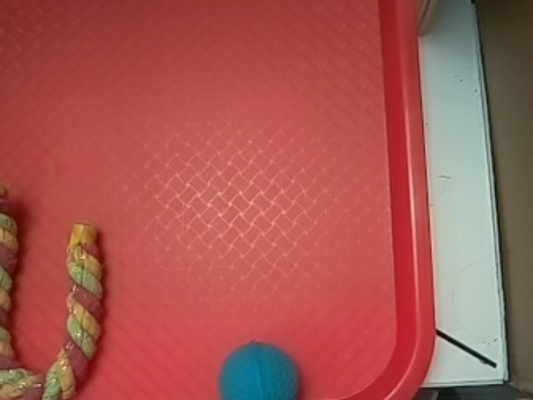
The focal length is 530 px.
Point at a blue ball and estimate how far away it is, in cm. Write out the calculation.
Location: (260, 383)
Opposite edges: (220, 371), (296, 396)
Size in the image = √((296 - 220)² + (396 - 371)²) = 80 px
Physical size ≈ 4.1 cm
Depth = focal length · physical size / size in the image = 530 · 4.1 / 80 = 27.2 cm
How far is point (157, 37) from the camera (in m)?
0.309
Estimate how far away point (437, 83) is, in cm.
31.0
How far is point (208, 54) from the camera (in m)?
0.307
